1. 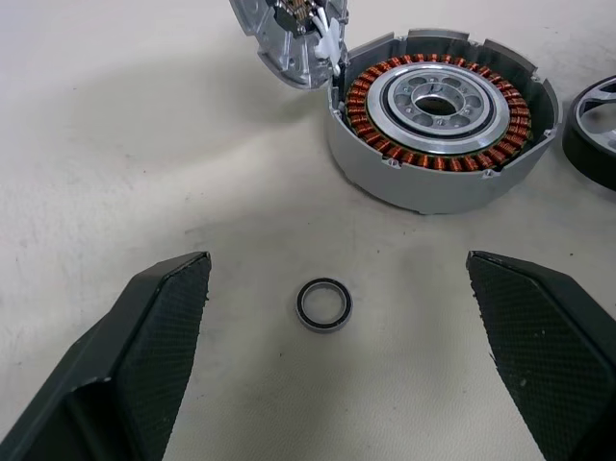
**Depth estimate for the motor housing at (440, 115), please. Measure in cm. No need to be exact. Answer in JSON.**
{"value_cm": 15}

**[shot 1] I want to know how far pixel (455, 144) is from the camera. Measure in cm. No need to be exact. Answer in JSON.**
{"value_cm": 14}

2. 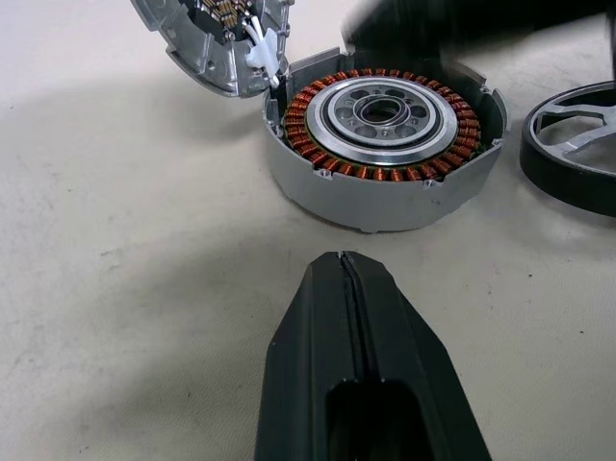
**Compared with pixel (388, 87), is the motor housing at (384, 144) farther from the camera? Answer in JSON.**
{"value": false}

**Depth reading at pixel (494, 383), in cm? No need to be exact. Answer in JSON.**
{"value_cm": 10}

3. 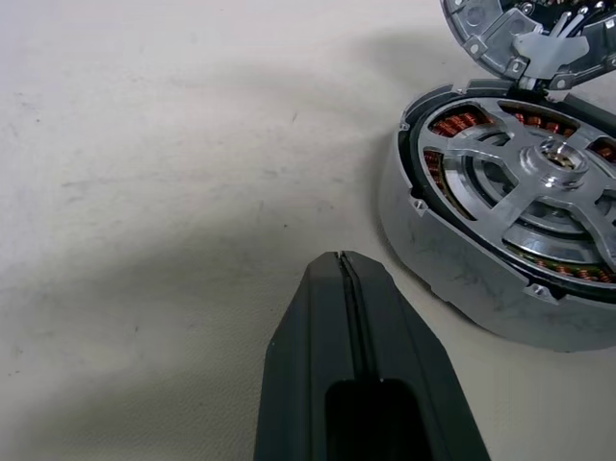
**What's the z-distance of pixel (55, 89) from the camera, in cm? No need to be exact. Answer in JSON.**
{"value_cm": 17}

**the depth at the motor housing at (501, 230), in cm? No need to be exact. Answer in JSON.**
{"value_cm": 10}

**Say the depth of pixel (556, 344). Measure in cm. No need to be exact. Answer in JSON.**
{"value_cm": 10}

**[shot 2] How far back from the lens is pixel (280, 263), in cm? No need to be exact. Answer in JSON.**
{"value_cm": 13}

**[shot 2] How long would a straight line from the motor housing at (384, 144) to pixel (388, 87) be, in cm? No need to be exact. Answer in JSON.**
{"value_cm": 4}

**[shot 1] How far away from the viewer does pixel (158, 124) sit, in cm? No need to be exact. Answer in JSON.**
{"value_cm": 19}

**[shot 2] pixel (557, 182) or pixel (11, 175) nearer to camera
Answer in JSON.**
{"value": "pixel (557, 182)"}

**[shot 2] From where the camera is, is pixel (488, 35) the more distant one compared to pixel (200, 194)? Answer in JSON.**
{"value": false}

